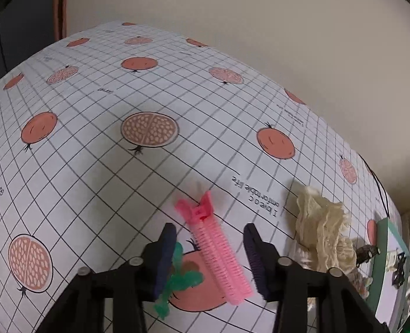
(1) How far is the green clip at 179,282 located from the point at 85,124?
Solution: about 0.21 m
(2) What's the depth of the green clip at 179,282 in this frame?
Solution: about 0.13 m
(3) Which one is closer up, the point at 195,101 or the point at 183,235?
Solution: the point at 183,235
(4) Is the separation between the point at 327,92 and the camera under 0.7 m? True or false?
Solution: true
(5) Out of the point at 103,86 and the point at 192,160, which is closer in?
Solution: the point at 192,160
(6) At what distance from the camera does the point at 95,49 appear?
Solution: about 0.31 m
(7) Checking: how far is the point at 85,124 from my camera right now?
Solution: about 0.19 m
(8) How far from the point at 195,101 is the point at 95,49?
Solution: about 0.32 m
